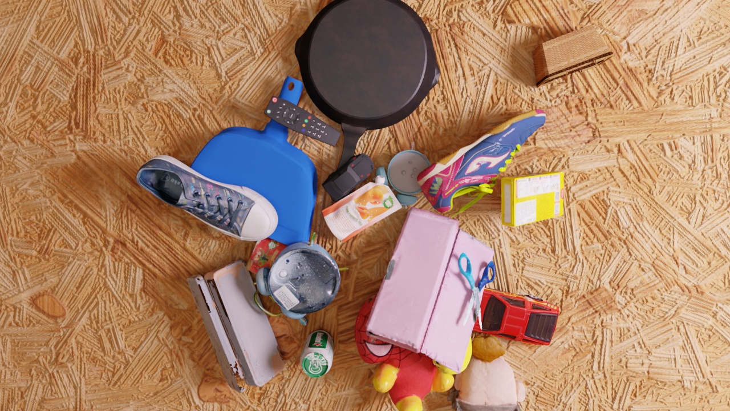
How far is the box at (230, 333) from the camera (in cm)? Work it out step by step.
Edges: (216, 269), (262, 385)
Physical span ≈ 21.8 cm
Apparent span = √((262 − 216)² + (385 − 269)²) = 125 px
Focal length ≈ 520 px
Distance = focal length × physical span ÷ apparent span = 520 × 21.8 ÷ 125 = 90.7 cm
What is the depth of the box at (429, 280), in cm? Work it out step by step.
Edges: (458, 221), (408, 350)
Physical span ≈ 22.4 cm
Apparent span = √((458 − 408)² + (350 − 221)²) = 138 px
Distance = focal length × physical span ÷ apparent span = 520 × 22.4 ÷ 138 = 84.4 cm
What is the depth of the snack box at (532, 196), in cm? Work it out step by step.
Edges: (501, 199), (563, 199)
Physical span ≈ 10.1 cm
Apparent span = 563 − 501 = 62 px
Distance = focal length × physical span ÷ apparent span = 520 × 10.1 ÷ 62 = 84.7 cm
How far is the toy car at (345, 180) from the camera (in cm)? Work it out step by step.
Edges: (328, 193), (370, 158)
Physical span ≈ 9.1 cm
Apparent span = √((370 − 328)² + (193 − 158)²) = 55 px
Distance = focal length × physical span ÷ apparent span = 520 × 9.1 ÷ 55 = 86.0 cm
